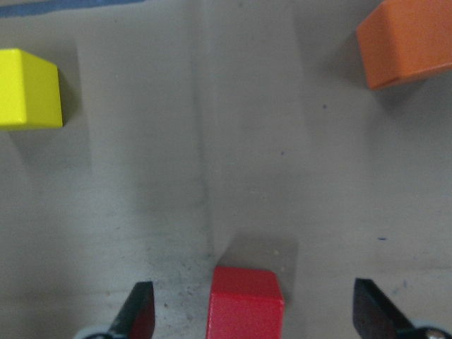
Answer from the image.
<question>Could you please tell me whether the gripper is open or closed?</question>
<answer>The gripper is open.</answer>
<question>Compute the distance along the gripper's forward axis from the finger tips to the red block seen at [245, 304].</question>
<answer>roughly 5.5 centimeters</answer>
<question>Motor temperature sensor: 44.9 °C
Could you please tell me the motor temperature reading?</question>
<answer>44.9 °C</answer>
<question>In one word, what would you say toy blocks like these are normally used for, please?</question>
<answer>Stacking</answer>
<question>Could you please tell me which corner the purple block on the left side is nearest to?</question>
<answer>The left block is yellow, nearest the top left.</answer>
